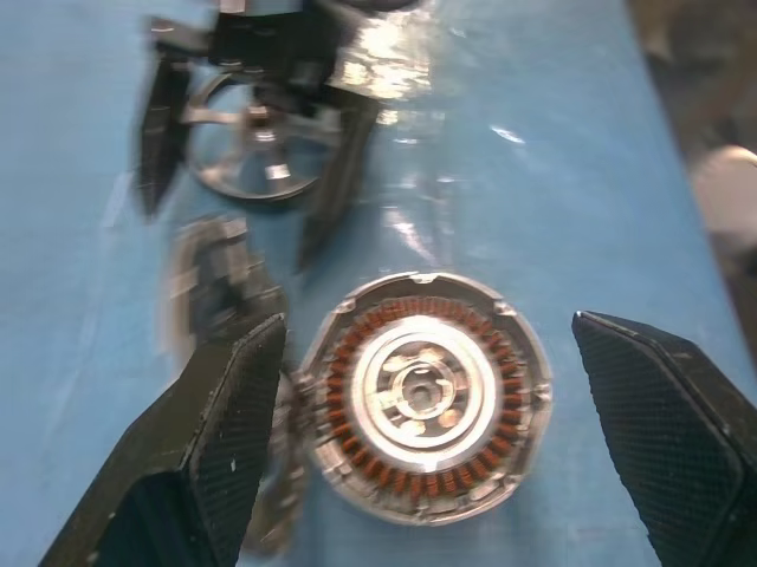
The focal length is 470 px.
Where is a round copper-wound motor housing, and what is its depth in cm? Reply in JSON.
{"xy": [427, 372], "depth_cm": 18.2}
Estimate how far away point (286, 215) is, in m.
0.261
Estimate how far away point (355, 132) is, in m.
0.211
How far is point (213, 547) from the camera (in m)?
0.066
